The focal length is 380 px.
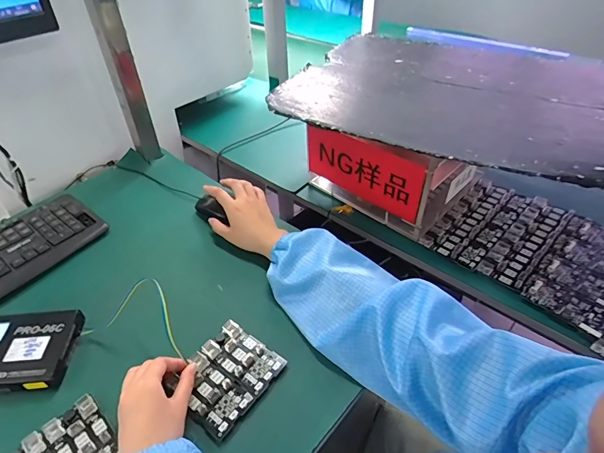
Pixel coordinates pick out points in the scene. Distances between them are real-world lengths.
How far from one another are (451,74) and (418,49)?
0.12m

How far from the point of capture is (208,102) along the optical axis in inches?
41.44

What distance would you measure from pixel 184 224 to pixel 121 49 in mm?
326

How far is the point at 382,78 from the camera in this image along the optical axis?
0.72m

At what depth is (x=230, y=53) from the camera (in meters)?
0.94

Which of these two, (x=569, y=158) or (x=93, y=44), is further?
(x=93, y=44)

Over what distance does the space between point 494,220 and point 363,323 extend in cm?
36.9

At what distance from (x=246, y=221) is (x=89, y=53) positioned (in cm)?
46.5

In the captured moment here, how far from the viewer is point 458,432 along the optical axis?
0.33 meters

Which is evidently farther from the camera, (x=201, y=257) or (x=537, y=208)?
(x=537, y=208)

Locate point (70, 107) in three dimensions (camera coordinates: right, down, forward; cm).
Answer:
(-46.8, -24.1, 75.7)

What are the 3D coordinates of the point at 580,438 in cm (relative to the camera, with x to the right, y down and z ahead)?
(16.6, 12.7, 23.8)

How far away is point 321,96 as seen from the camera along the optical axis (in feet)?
2.24

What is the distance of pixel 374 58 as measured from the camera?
0.79 m

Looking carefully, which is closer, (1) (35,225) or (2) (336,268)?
(2) (336,268)

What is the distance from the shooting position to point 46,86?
0.72 meters

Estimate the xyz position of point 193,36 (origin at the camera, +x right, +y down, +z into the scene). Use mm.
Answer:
(-250, -436, 869)

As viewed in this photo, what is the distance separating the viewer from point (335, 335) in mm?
461

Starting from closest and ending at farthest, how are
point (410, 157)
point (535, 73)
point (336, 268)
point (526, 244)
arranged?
point (336, 268), point (410, 157), point (526, 244), point (535, 73)

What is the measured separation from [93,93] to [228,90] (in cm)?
41.5

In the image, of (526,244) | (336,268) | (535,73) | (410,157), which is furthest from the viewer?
(535,73)

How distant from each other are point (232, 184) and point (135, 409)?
0.36 meters

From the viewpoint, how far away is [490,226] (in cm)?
67.2
